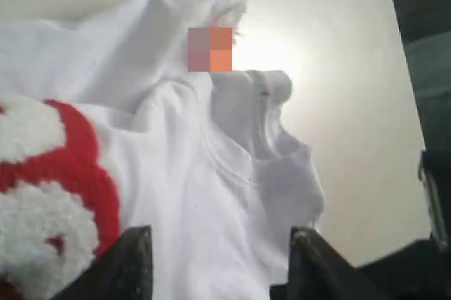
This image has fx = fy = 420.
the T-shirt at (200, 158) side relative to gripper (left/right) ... Left.
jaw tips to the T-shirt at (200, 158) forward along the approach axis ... 11.1 cm.
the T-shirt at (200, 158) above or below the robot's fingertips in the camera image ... Above.
